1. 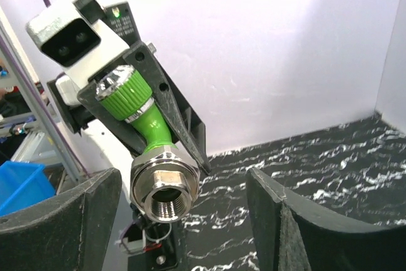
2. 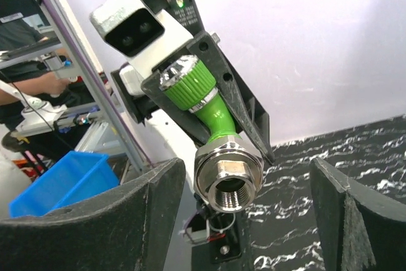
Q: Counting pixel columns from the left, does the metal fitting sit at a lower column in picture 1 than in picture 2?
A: Yes.
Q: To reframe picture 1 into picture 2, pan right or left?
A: Left.
